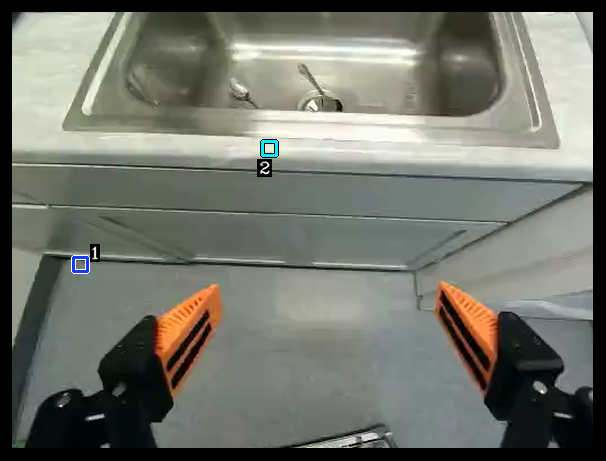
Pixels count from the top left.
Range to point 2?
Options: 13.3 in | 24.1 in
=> 13.3 in
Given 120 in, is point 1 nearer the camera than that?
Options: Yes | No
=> Yes
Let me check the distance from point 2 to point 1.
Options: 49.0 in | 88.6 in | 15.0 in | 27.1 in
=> 49.0 in
